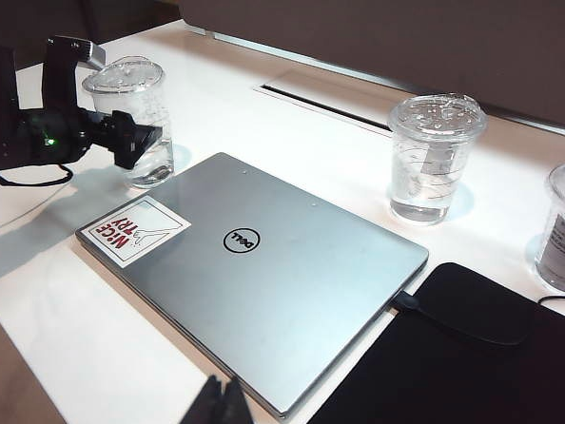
Quick one: is the labelled cup at (x=551, y=254) leftward of the tool tip? Reply YES or NO.
=> NO.
What is the depth value of the silver Dell laptop at (x=272, y=278)? In millimeters, please.
=> 425 millimetres.
find the forward offset of the labelled cup at (x=551, y=254) from the fingertips along the gripper's axis
In millimeters, please.
=> 275 millimetres.
